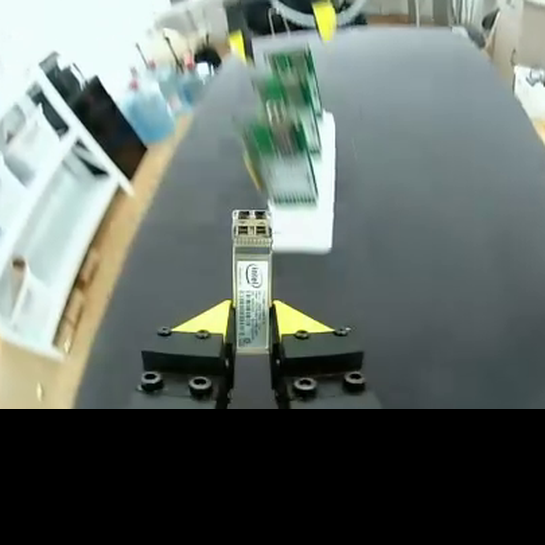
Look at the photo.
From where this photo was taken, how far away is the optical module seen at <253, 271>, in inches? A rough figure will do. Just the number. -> 4
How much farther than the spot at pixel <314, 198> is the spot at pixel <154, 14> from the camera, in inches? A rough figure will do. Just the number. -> 72
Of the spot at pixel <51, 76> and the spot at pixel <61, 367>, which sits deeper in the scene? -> spot at pixel <51, 76>
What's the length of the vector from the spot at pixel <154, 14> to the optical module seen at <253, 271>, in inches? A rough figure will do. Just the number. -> 118
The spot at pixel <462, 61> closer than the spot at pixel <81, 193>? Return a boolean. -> True
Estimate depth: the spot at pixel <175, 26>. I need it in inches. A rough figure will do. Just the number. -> 105
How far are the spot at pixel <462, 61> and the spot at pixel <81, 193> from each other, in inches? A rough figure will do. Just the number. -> 79
